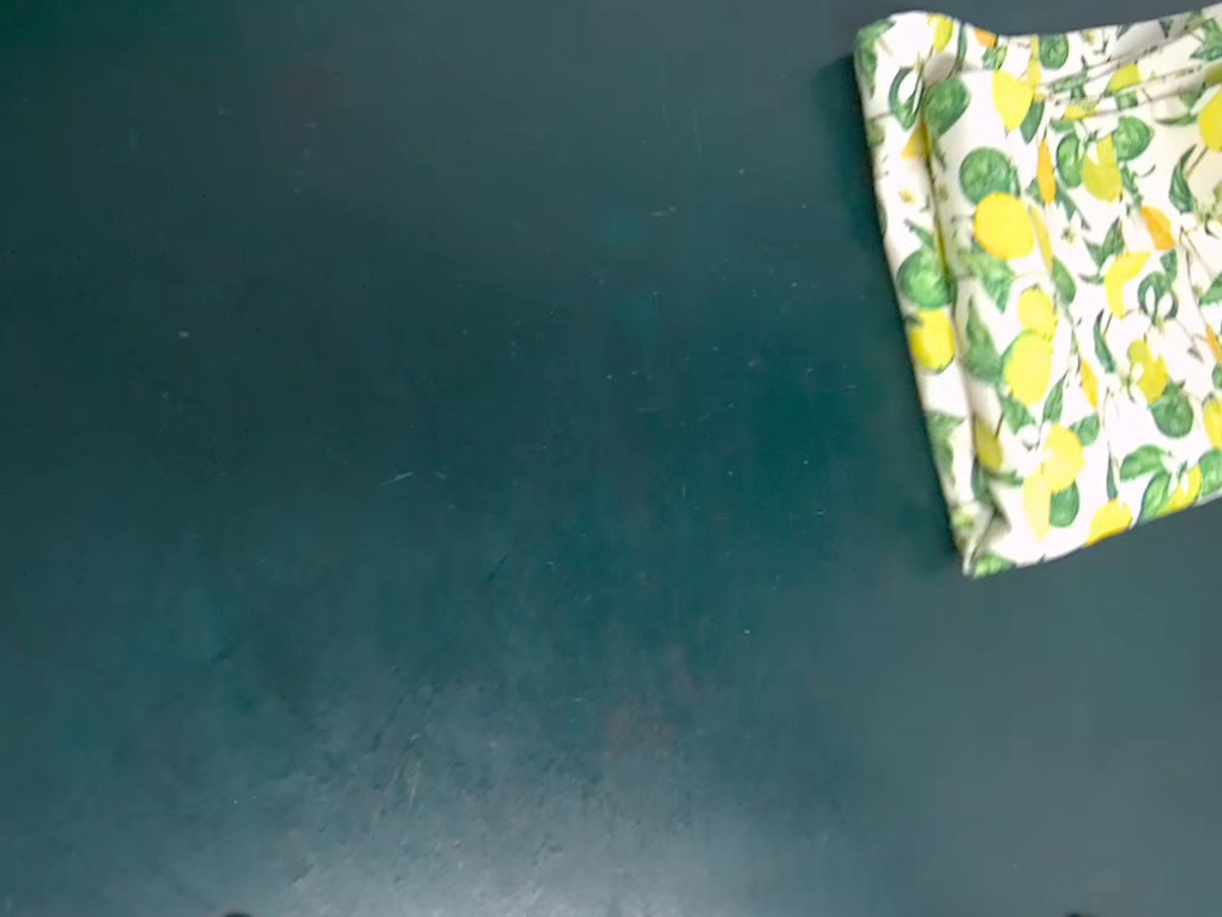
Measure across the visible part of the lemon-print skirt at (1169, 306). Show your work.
True size ≈ 18.6 cm
Opposite edges: (1123, 26), (1202, 501)
Size in pixels = √((1202 − 1123)² + (501 − 26)²) = 482 px
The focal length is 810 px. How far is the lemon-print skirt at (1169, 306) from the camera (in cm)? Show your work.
Depth = focal length × true size / size in pixels = 810 × 18.6 / 482 = 31.3 cm
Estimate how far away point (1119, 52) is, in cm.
33.3
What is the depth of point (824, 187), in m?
0.281
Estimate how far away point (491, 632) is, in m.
0.222
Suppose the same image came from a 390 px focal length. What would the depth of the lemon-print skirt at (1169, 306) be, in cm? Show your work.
Depth = focal length × true size / size in pixels = 390 × 18.6 / 482 = 15.0 cm
